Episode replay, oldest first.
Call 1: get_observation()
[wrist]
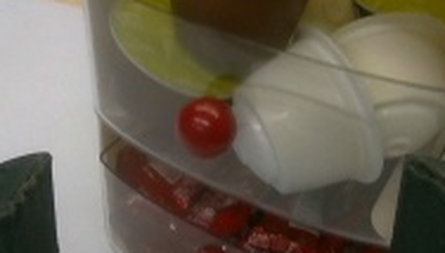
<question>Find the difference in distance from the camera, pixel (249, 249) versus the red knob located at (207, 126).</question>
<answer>5 centimeters.</answer>
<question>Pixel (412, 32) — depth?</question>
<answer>17 centimeters.</answer>
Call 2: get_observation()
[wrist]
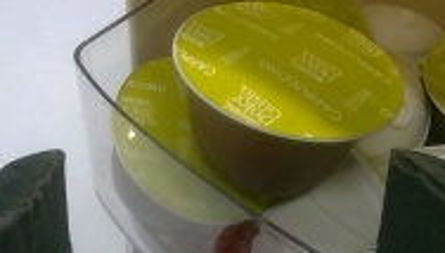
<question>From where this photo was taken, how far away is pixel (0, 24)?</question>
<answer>39 centimeters.</answer>
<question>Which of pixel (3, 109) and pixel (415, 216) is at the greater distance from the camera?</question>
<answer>Pixel (3, 109).</answer>
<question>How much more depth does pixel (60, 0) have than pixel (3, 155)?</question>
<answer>12 centimeters.</answer>
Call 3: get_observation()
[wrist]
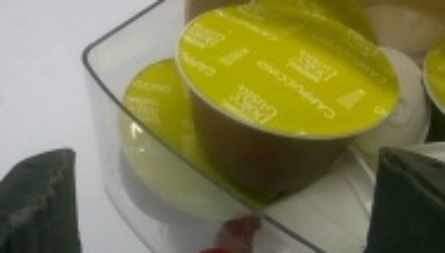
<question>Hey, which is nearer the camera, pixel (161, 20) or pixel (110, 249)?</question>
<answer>Pixel (161, 20).</answer>
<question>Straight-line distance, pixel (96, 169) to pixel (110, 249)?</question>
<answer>6 centimeters.</answer>
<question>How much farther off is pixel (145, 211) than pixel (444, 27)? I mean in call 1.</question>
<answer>4 centimeters.</answer>
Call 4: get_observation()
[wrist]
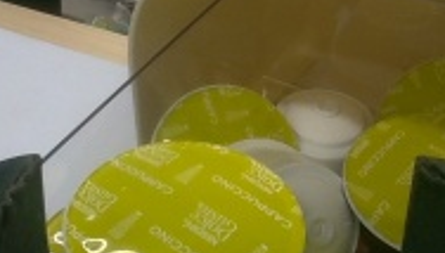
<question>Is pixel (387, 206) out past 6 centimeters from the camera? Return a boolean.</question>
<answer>True</answer>
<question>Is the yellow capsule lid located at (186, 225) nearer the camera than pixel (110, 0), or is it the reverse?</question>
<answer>The yellow capsule lid located at (186, 225).</answer>
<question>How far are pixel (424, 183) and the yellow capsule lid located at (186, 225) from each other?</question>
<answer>5 centimeters.</answer>
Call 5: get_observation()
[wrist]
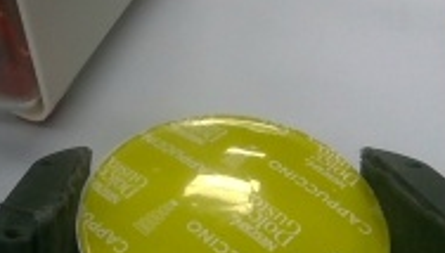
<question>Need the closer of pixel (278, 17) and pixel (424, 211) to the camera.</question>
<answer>Pixel (424, 211).</answer>
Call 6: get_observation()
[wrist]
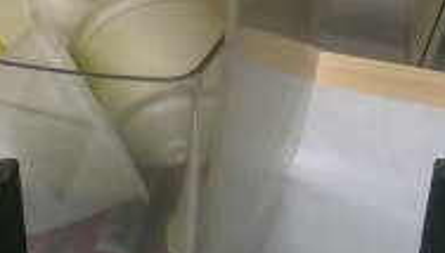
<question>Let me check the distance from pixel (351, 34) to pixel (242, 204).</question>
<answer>181 centimeters.</answer>
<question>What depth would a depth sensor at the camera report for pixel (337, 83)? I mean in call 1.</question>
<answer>15 centimeters.</answer>
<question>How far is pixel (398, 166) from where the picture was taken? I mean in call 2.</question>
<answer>10 centimeters.</answer>
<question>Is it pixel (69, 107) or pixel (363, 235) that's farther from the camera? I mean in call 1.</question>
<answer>Pixel (69, 107).</answer>
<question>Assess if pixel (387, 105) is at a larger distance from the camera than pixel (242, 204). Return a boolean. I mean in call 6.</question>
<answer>True</answer>
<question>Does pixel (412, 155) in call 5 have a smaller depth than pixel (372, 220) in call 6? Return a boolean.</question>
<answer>True</answer>
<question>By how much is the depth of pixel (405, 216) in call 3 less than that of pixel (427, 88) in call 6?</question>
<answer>32 centimeters.</answer>
